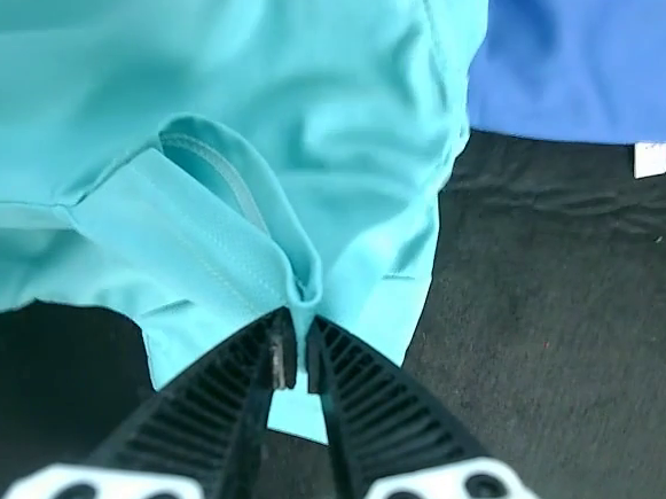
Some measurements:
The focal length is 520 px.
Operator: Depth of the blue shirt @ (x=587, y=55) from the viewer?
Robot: 211 millimetres
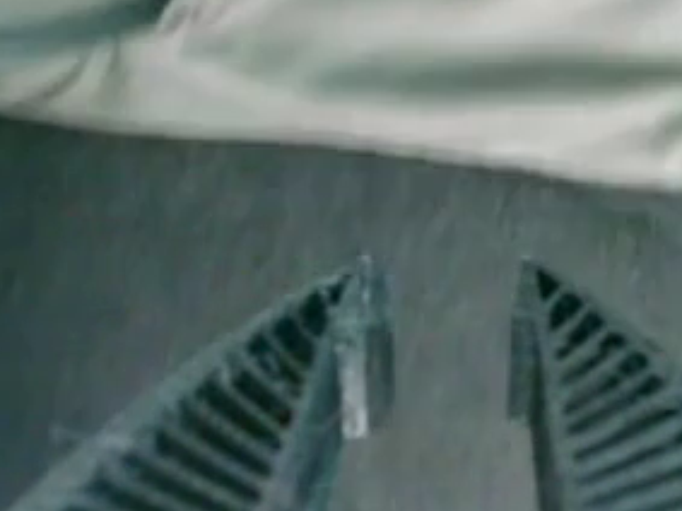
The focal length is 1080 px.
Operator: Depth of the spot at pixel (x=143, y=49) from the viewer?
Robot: 250 millimetres
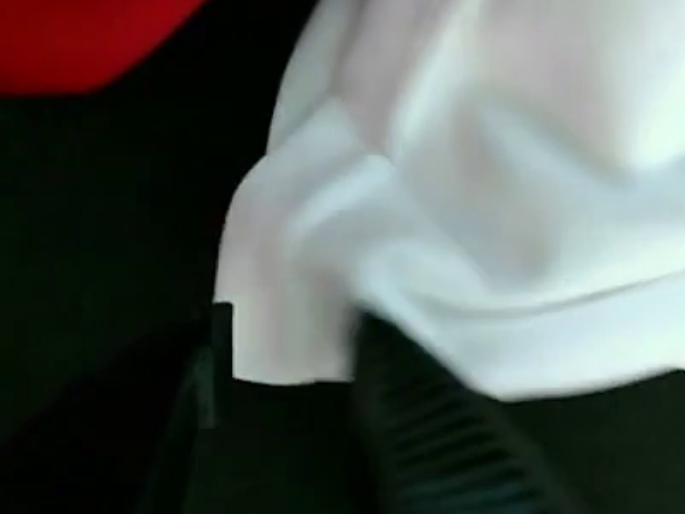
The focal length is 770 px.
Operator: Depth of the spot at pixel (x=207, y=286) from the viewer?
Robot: 170 millimetres
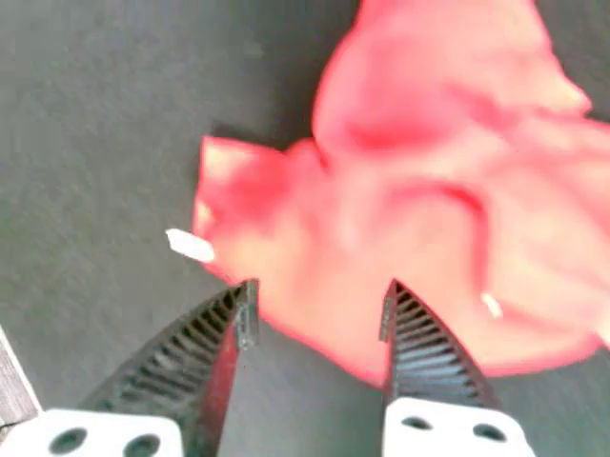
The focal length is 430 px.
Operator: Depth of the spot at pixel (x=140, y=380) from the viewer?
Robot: 83 millimetres
